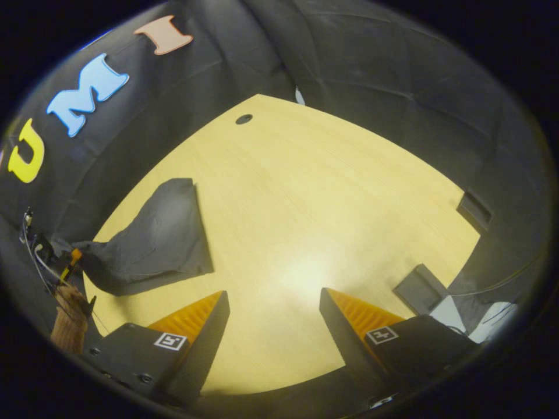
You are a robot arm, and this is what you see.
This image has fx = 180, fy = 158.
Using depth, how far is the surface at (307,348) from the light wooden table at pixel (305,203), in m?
0.233 m or so.
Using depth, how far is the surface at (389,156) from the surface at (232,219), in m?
0.287 m or so.
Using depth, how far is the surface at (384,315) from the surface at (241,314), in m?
0.190 m or so.
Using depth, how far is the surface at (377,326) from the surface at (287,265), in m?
0.156 m or so.
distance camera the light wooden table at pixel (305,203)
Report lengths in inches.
Depth: 9.5 in.
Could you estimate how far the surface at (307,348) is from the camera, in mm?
The camera is 156 mm from the surface at (307,348).
